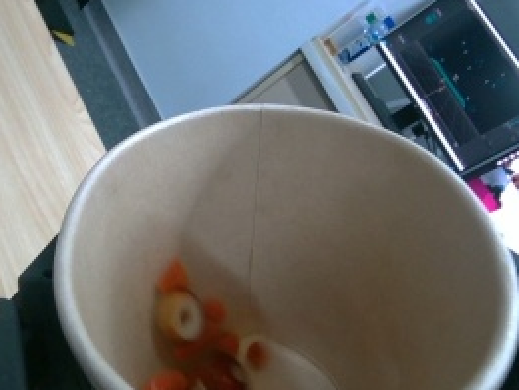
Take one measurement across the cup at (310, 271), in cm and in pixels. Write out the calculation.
Actual size ≈ 7.2 cm
Edge pixels: (54, 271), (514, 271)
Size in the image = 514 - 54 = 460 px
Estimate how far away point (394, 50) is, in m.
1.658
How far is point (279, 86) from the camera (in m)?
1.489
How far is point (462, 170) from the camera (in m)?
1.565
